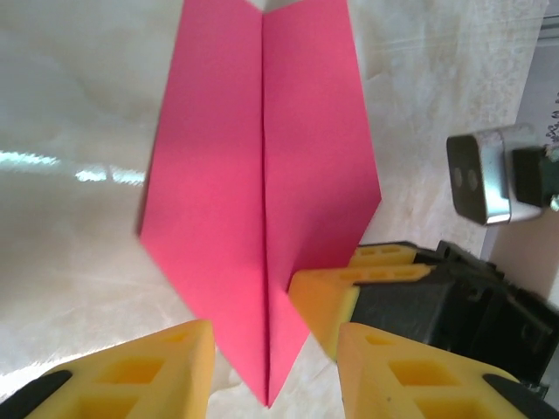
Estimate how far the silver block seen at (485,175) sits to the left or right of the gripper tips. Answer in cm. right by 7.4 centimetres
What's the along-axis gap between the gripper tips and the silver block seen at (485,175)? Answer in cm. about 4.6 centimetres
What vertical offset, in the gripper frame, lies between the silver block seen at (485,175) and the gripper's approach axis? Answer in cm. up by 3.1 centimetres
